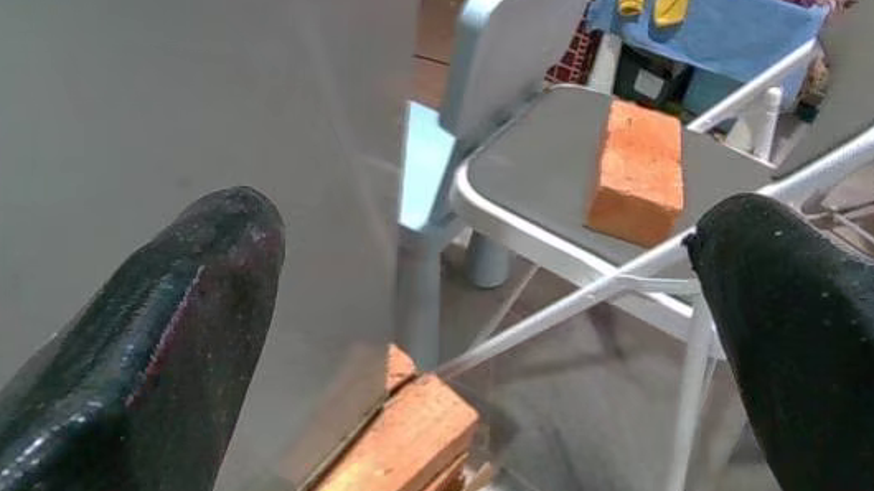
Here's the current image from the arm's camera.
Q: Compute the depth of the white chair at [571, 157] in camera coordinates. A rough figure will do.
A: ~34 inches
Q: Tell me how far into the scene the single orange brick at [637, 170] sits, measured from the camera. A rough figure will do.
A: ~30 inches
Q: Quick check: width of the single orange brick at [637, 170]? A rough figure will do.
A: ~4 inches
